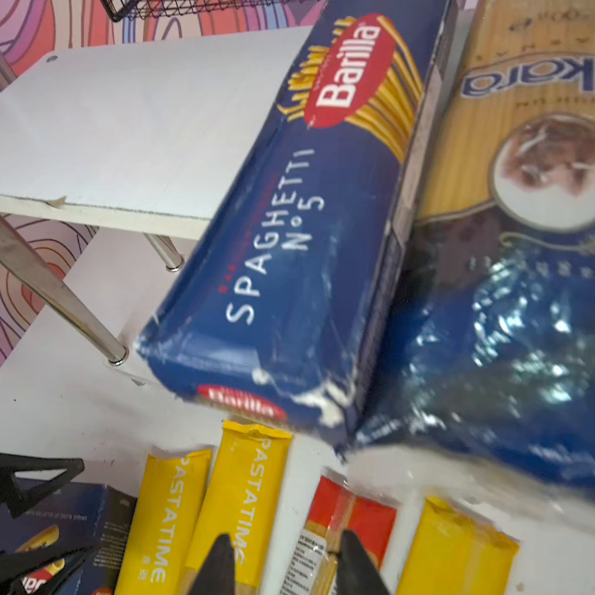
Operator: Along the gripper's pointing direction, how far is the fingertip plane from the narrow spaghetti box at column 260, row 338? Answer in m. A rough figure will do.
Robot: 0.03 m.
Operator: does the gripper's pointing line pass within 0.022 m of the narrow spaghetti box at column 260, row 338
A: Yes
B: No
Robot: B
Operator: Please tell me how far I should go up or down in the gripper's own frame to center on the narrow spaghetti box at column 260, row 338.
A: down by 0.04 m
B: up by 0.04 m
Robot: B
